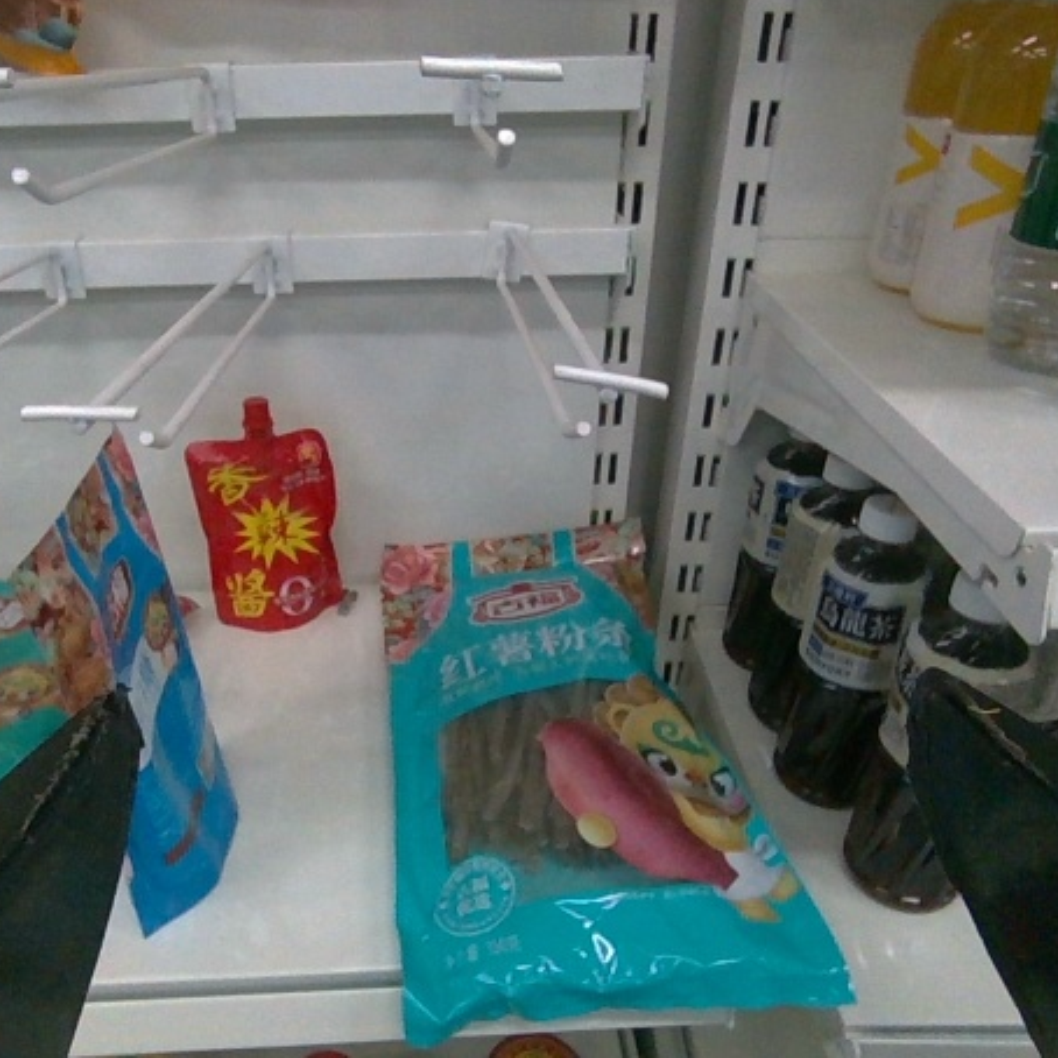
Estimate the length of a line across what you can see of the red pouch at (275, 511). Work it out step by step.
Physical size ≈ 9.3 cm
Opposite edges: (204, 526), (334, 499)
Size in the image = sqrt((334 - 204)^2 + (526 - 499)^2) = 133 px
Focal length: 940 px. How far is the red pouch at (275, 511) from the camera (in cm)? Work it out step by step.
Distance = focal length * physical size / size in the image = 940 * 9.3 / 133 = 65.7 cm
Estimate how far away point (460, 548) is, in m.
0.735
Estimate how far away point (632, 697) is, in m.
0.556
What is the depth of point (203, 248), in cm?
59.1
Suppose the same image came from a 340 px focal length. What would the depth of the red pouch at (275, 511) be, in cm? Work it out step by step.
Distance = focal length * physical size / size in the image = 340 * 9.3 / 133 = 23.8 cm
